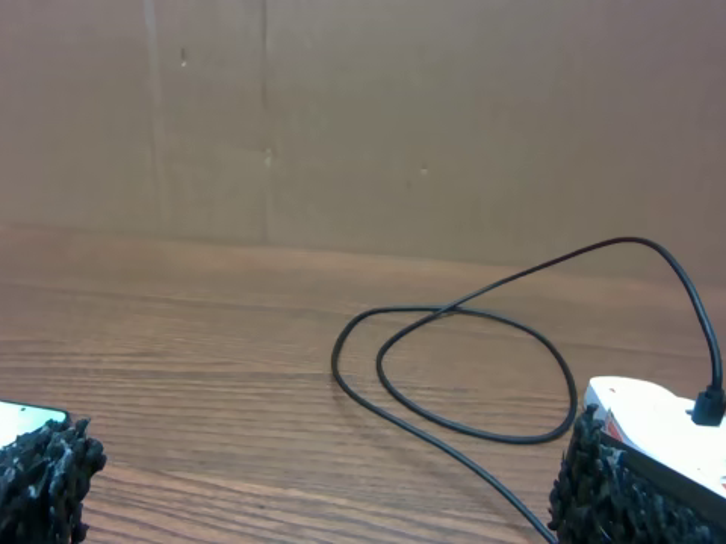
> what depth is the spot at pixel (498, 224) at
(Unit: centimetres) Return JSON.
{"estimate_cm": 61.1}
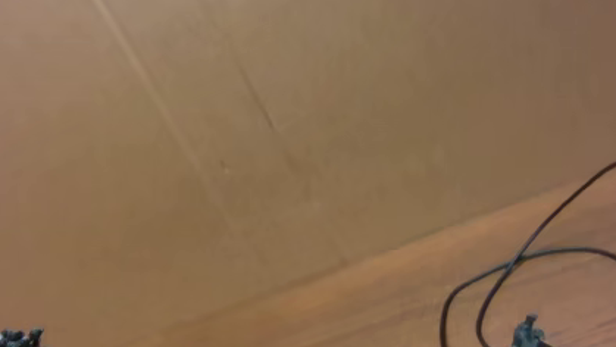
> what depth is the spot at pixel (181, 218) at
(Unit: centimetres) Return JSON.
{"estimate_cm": 77.2}
